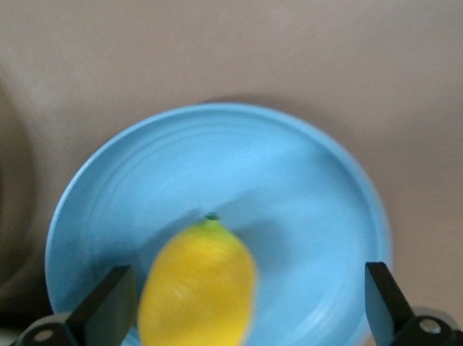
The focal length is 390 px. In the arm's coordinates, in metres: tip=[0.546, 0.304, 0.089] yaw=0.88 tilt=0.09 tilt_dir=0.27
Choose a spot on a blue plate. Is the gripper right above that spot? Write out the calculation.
Blue plate: pixel (284, 175)
Where the gripper would land: (249, 205)
Offset right in the picture ≈ 0.020 m
Offset up in the picture ≈ 0.019 m
Picture right, in the arm's axes = (cos(yaw), sin(yaw)) = (cos(0.88), sin(0.88)) = (0.637, 0.771)
Picture up, in the arm's axes = (-sin(yaw), cos(yaw)) = (-0.771, 0.637)
Move = offset right × picture right + offset up × picture up = 0.020 × (0.637, 0.771) + 0.019 × (-0.771, 0.637) = (-0.002, 0.028) m
Goal = tip + move = (0.546, 0.304) + (-0.002, 0.028) = (0.544, 0.332) m
Length of the move = √((-0.002)² + 0.028²) = 0.028 m
Lined up (within 0.02 m)? 0.028 ≥ 0.02, so no
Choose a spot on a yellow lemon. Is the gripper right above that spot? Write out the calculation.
Yellow lemon: pixel (197, 292)
Where the gripper would land: (249, 205)
Offset right in the picture ≈ -0.028 m
Offset up in the picture ≈ -0.030 m
Picture right, in the arm's axes = (cos(yaw), sin(yaw)) = (cos(0.88), sin(0.88)) = (0.637, 0.771)
Picture up, in the arm's axes = (-sin(yaw), cos(yaw)) = (-0.771, 0.637)
Move = offset right × picture right + offset up × picture up = -0.028 × (0.637, 0.771) + (-0.030) × (-0.771, 0.637) = (0.005, -0.041) m
Goal = tip + move = (0.546, 0.304) + (0.005, -0.041) = (0.551, 0.263) m
Length of the move = √(0.005² + (-0.041)²) = 0.041 m
Lined up (within 0.02 m)? 0.041 ≥ 0.02, so no
